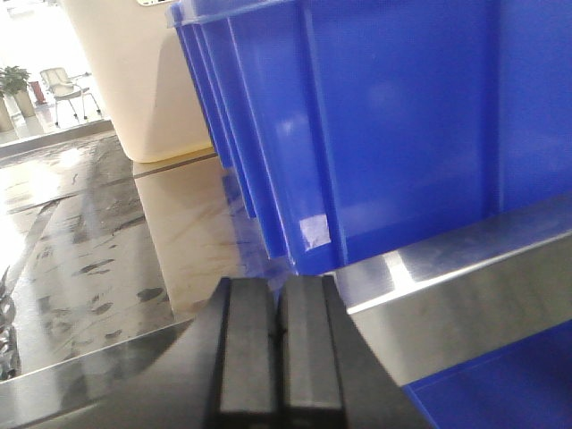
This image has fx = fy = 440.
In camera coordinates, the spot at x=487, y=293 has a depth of 22.5 centimetres.
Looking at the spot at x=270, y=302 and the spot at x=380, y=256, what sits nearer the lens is the spot at x=270, y=302.
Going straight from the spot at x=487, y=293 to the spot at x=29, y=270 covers 35.0 centimetres.
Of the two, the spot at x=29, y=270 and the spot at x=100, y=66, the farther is the spot at x=100, y=66.
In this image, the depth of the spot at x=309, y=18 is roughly 19.6 centimetres.
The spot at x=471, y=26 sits 21.8 centimetres from the camera.
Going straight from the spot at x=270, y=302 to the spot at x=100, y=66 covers 50.0 centimetres.
